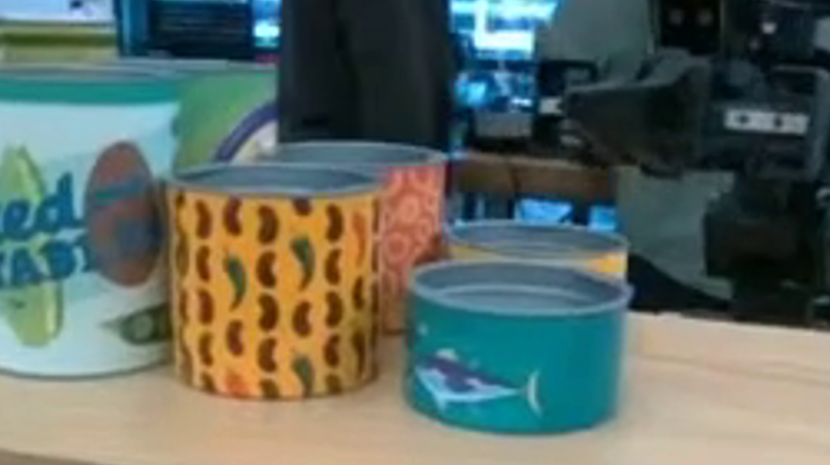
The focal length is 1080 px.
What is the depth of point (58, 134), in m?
0.289
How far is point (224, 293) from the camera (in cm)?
29.6
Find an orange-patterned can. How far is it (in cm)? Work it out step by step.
Position in the image: (277, 303)
Opposite edges: (174, 280), (376, 280)
Size in the image = 376 − 174 = 202 px
Physical size ≈ 5.7 cm
Depth = focal length × physical size / size in the image = 1080 × 5.7 / 202 = 30.5 cm
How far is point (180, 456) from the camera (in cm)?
26.5
